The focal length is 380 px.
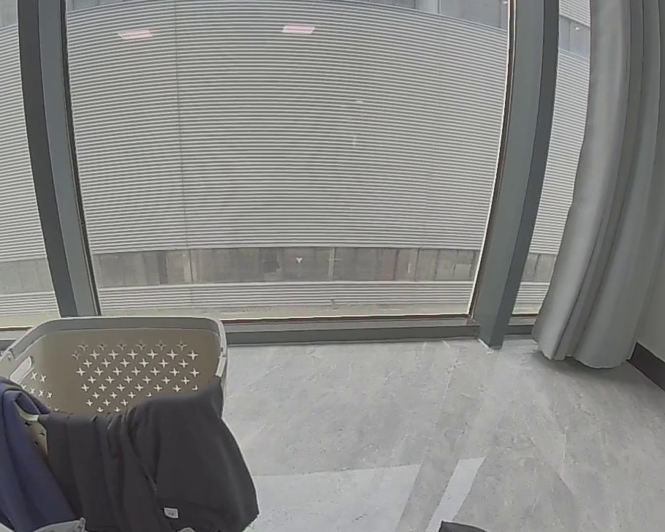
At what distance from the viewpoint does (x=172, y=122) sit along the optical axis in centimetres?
106.7

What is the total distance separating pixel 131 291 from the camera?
3.922 feet

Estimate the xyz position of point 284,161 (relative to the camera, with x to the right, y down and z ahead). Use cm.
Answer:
(-14.2, -33.3, 119.3)

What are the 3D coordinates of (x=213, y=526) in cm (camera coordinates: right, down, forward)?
(-15.2, 35.4, 42.1)

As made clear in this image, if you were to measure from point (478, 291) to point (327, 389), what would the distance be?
776 millimetres

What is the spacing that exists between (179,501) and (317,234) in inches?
38.88

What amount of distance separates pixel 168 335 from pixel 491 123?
1.266 meters

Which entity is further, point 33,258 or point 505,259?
point 505,259

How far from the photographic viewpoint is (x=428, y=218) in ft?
4.522

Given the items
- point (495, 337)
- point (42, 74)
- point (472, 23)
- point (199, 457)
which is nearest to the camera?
point (199, 457)

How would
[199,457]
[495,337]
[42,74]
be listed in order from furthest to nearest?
[495,337] > [42,74] > [199,457]

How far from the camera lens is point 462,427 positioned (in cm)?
95.1

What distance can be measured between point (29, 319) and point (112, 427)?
1095mm

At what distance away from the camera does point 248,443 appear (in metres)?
0.811

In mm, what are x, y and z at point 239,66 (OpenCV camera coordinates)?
(-252, -606, 1068)

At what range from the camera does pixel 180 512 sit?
16.74 inches

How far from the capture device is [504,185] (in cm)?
134.3

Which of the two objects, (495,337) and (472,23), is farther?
(495,337)

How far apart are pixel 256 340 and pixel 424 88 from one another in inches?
39.88

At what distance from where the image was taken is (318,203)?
1263mm

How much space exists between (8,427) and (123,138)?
947 mm

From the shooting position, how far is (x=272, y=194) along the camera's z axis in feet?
3.996

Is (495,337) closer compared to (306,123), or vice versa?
(306,123)
